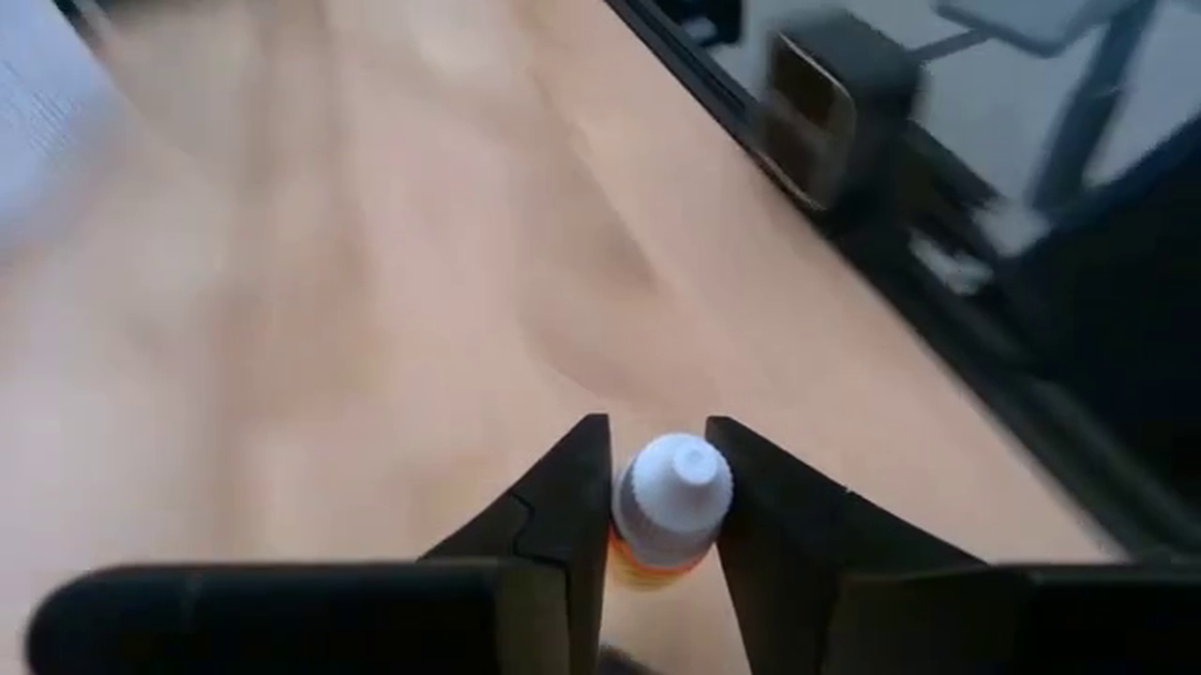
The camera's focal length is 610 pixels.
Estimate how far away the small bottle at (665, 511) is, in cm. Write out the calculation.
True size ≈ 1.6 cm
Opposite edges: (614, 489), (716, 533)
Size in pixels = √((716 − 614)² + (533 − 489)²) = 111 px
Distance = focal length × true size ÷ size in pixels = 610 × 1.6 ÷ 111 = 8.8 cm
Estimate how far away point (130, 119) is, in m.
0.337
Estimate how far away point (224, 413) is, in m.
0.199
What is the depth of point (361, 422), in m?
0.189
